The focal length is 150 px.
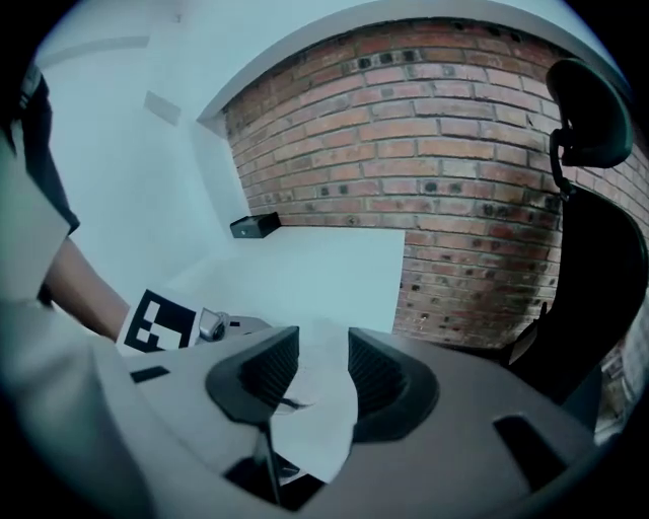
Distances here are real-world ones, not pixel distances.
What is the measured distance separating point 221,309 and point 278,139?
64.0 cm

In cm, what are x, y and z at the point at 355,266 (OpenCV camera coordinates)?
(7.9, 2.6, 38.4)

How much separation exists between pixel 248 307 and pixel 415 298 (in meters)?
0.658

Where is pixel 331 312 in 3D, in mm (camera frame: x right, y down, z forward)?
(13, 107, 278)

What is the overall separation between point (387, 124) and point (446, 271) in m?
0.541

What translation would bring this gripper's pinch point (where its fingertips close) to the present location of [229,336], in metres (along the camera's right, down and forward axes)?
(-0.101, 0.039, 0.042)

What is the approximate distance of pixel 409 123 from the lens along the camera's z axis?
320 millimetres

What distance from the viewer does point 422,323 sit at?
674 millimetres

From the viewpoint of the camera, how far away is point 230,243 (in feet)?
2.368

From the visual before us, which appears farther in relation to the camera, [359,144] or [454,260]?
[454,260]

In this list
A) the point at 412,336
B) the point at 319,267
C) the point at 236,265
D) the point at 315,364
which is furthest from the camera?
the point at 412,336

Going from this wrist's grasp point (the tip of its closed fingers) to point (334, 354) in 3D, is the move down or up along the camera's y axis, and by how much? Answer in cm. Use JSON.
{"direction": "down", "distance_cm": 9.6}

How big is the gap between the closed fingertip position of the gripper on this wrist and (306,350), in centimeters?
15.3

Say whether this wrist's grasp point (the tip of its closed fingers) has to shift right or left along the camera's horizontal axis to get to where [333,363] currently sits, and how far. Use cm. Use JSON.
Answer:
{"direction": "right", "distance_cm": 2.0}

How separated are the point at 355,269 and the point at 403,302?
0.457 m

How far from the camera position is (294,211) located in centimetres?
67.9

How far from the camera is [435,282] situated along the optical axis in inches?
21.03

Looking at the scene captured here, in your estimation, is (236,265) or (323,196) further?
(323,196)

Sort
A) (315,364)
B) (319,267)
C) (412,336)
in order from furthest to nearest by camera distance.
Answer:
(412,336)
(319,267)
(315,364)

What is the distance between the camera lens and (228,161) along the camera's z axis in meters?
0.665

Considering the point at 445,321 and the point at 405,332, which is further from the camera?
the point at 405,332

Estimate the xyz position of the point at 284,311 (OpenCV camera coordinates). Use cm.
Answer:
(-8.2, 11.5, 30.1)

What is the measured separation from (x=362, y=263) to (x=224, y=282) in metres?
0.419

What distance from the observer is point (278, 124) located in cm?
48.3

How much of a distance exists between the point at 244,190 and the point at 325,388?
913mm

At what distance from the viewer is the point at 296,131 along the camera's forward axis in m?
0.475

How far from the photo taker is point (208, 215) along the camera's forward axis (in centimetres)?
64.6
